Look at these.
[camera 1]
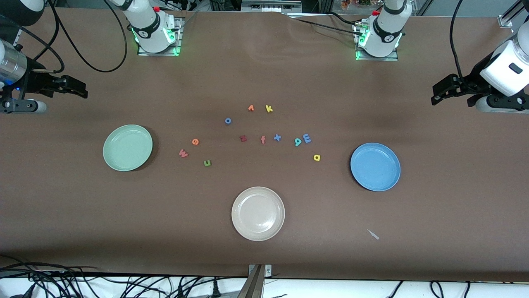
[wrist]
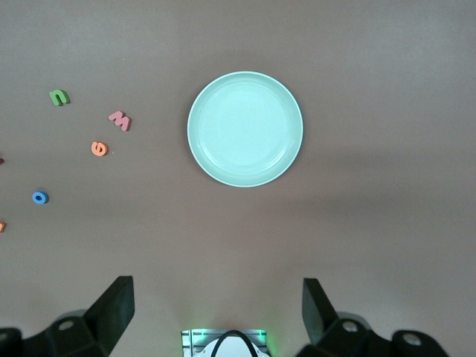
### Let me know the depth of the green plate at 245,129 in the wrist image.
It's about 512mm away.

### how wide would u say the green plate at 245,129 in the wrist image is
Somewhere near 199mm.

